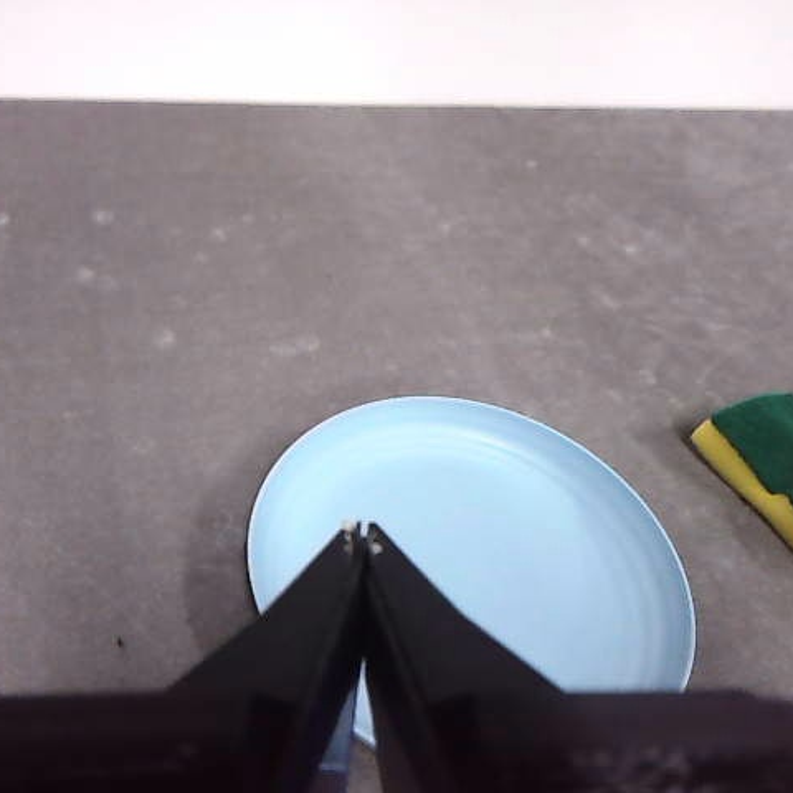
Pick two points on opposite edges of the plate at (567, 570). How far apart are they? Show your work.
Real span ≈ 20.5 cm
Edges: (266, 479), (688, 588)
Span in pixels = √((688 - 266)² + (588 - 479)²) = 436 px
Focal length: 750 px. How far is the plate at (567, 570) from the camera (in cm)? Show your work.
Distance = focal length · real span / span in pixels = 750 · 20.5 / 436 = 35.3 cm
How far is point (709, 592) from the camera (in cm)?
38.3
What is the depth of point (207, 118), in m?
0.699
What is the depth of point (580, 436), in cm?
45.5
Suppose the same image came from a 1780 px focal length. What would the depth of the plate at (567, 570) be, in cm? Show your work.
Distance = focal length · real span / span in pixels = 1780 · 20.5 / 436 = 83.7 cm
